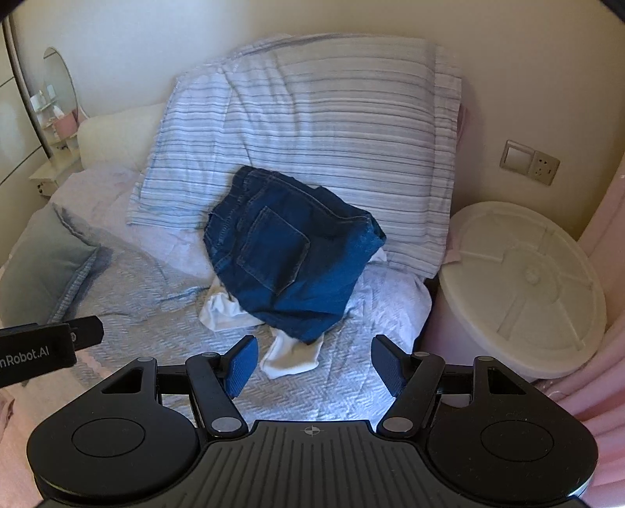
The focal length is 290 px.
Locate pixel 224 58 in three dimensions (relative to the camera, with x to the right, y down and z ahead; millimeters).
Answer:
(-246, -621, 647)

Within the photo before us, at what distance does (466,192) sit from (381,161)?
41.9cm

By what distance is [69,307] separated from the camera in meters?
0.578

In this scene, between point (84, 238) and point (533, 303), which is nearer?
point (533, 303)

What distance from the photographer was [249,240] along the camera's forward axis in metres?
0.531

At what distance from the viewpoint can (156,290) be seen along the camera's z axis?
58.4cm

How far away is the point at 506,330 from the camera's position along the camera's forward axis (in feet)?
1.586

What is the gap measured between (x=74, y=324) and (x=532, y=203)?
39.89 inches

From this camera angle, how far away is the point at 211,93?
0.592 m

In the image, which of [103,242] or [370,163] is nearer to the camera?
[370,163]

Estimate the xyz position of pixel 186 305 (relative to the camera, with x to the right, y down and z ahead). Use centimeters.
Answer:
(-25.9, 6.6, 57.0)

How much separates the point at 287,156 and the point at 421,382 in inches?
21.97

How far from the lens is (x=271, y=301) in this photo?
1.727ft

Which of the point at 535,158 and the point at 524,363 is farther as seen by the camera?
the point at 535,158

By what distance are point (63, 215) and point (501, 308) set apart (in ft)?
4.196

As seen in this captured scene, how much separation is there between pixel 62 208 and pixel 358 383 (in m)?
1.078

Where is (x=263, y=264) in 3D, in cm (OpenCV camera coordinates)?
(-8.5, -1.7, 52.8)

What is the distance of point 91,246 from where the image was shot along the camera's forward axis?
60.2 cm

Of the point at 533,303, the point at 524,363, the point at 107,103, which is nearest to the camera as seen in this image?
the point at 524,363

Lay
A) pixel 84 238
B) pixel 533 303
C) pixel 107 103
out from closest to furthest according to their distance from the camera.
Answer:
1. pixel 533 303
2. pixel 84 238
3. pixel 107 103

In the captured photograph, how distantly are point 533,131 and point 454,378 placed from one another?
83.0 centimetres

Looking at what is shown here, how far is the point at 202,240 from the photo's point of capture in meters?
0.640

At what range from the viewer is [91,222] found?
68.1 cm
